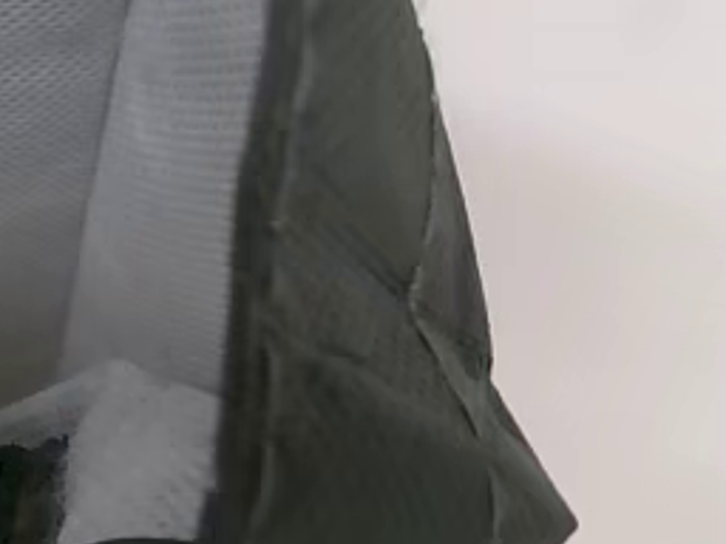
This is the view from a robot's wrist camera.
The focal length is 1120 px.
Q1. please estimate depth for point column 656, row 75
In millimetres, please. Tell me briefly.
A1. Point column 656, row 75 lies at roughly 286 mm from the camera.

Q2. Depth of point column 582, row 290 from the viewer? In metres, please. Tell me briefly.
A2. Point column 582, row 290 sits 0.329 m from the camera.

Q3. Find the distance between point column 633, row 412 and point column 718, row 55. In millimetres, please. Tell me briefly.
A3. Measured in 3D, the distance from point column 633, row 412 to point column 718, row 55 is 123 mm.

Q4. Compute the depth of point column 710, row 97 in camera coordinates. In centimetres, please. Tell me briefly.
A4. From the lens, point column 710, row 97 is about 29.1 cm away.

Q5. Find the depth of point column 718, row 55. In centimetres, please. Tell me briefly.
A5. Seen from the camera, point column 718, row 55 lies at a depth of 28.4 cm.

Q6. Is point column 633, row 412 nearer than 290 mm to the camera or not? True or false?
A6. False

